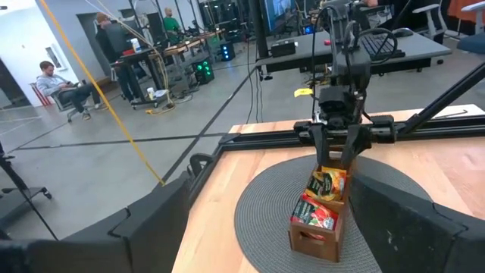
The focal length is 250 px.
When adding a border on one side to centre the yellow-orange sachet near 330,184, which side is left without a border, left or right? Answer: left
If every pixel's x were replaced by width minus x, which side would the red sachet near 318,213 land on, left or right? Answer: left
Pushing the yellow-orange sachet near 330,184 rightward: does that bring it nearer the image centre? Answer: no
